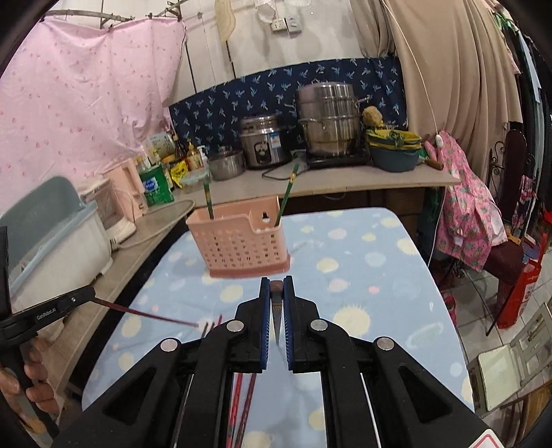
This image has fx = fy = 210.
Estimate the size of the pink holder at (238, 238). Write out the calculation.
Real size ≈ 16.2 cm
Edge pixels: (231, 202), (246, 277)
Apparent size = √((246 - 231)² + (277 - 202)²) = 76 px
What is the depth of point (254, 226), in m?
0.457
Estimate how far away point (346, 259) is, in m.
0.432
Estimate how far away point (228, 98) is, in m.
1.056
